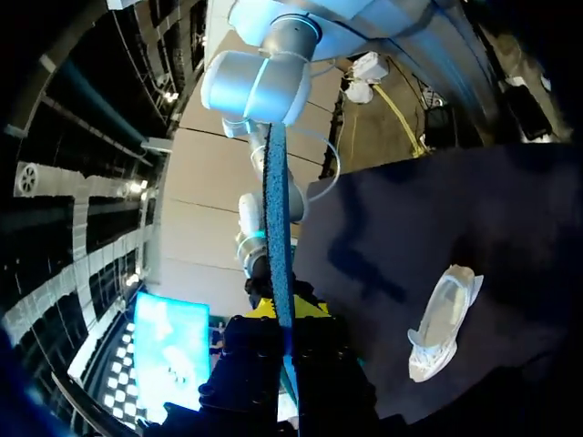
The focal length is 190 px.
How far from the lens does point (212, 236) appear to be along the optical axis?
85.97 inches

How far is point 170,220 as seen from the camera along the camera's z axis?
1.954 metres

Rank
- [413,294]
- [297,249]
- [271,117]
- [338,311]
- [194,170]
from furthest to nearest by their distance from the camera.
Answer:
[194,170] > [297,249] > [338,311] > [413,294] > [271,117]

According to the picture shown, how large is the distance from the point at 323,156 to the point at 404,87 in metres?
1.354

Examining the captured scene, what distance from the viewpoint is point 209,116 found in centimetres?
171.9

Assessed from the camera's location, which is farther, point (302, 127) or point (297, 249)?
point (302, 127)

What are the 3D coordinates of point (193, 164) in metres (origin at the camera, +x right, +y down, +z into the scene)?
(-1.036, -0.633, 1.822)

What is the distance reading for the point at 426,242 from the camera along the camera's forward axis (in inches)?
15.52

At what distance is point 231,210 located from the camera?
7.035 feet

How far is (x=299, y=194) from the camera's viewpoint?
0.497 m

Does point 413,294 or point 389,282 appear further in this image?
point 389,282

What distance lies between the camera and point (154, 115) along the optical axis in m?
4.754

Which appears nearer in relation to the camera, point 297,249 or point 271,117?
point 271,117

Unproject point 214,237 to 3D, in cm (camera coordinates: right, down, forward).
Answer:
(-90.6, 16.9, 219.2)

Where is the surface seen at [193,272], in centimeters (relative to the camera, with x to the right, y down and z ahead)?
(-125.0, 64.4, 222.4)

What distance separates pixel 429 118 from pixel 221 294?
2.857 meters

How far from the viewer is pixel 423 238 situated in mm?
406

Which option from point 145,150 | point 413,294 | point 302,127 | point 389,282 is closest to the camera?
point 413,294

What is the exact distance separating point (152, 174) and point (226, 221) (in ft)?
19.481

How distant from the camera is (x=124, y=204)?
4755mm

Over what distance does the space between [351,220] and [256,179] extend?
1611mm

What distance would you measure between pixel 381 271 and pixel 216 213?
1.955 meters

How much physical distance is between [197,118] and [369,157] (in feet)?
6.062
